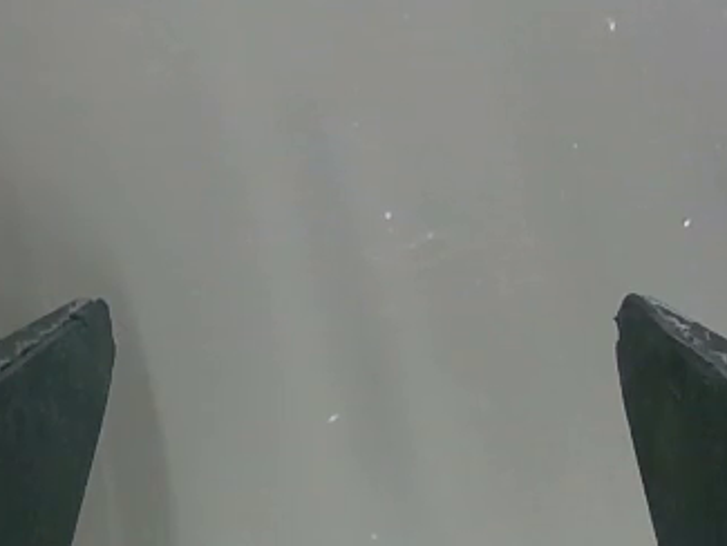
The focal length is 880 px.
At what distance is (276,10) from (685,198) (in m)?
0.22

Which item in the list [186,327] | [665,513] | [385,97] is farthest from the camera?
[385,97]

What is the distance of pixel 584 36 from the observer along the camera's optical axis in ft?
1.42

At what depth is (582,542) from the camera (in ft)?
1.29

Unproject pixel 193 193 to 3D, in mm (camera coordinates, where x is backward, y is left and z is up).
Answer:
(-384, 75, 35)

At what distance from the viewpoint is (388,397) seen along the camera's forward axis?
386mm

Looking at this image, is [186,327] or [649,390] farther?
[186,327]

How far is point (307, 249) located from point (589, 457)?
0.16 m

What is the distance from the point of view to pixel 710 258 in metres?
0.42

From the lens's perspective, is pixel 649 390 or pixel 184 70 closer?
pixel 649 390

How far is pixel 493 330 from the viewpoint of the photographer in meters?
0.40

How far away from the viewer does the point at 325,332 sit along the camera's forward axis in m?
0.39

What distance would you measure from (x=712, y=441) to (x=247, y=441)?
0.28m

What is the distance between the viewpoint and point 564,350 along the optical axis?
404mm

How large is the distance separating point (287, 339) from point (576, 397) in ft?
0.44

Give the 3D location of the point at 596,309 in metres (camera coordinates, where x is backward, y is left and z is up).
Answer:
(-0.410, -0.108, -0.017)

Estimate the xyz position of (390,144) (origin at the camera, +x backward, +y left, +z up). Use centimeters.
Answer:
(-40.4, -1.2, 6.0)

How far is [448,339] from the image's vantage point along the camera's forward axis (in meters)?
0.40

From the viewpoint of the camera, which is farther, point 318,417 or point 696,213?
point 696,213

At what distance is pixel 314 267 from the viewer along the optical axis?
389 millimetres

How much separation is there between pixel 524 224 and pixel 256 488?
0.555 ft

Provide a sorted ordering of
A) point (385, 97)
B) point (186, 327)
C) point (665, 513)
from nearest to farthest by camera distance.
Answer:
point (665, 513)
point (186, 327)
point (385, 97)

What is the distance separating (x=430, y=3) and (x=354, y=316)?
0.519 feet
